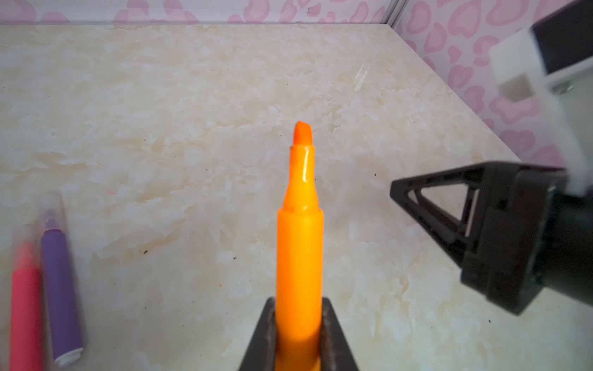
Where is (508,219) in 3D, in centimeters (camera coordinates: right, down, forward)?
(10.7, 1.6, 12.1)

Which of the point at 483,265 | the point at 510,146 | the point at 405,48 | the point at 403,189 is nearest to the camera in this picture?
the point at 483,265

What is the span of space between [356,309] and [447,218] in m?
0.132

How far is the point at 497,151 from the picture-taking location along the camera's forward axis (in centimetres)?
48.0

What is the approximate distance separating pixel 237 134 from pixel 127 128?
130 mm

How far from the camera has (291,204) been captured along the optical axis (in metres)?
0.071

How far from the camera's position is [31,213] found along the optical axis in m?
0.219

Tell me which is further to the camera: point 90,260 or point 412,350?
point 412,350

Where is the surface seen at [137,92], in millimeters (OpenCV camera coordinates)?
(-213, -117, 314)

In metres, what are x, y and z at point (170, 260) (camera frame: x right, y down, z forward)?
(-0.121, 0.067, 0.232)

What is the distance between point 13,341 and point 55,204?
0.352 feet

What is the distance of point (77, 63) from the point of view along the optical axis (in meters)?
0.311

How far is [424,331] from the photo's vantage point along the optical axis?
0.874ft

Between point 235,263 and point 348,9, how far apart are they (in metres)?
0.639

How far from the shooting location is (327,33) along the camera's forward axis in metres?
0.533

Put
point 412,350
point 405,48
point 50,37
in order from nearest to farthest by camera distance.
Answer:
point 412,350
point 50,37
point 405,48

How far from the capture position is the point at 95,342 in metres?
0.191

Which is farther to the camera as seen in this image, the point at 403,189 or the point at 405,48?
the point at 405,48

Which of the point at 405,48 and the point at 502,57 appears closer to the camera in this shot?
the point at 502,57

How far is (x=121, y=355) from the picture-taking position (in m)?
0.191

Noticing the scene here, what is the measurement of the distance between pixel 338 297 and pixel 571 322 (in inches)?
13.25

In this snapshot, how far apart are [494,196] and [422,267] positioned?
20.0 centimetres

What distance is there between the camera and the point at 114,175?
0.255 metres
